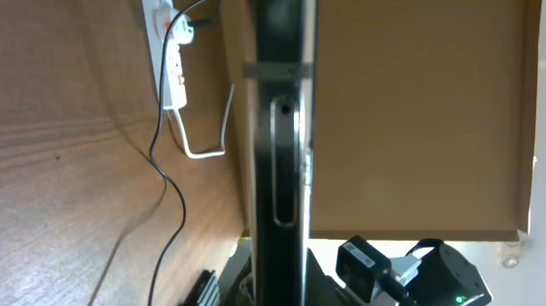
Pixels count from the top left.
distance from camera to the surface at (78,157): 352 millimeters
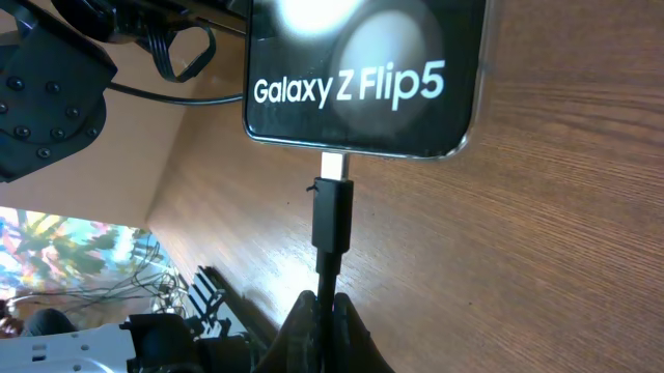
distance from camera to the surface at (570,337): 231 millimeters
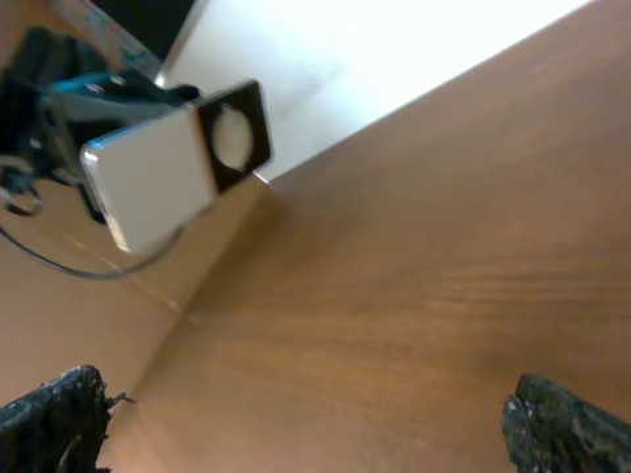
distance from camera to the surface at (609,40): 424 millimeters
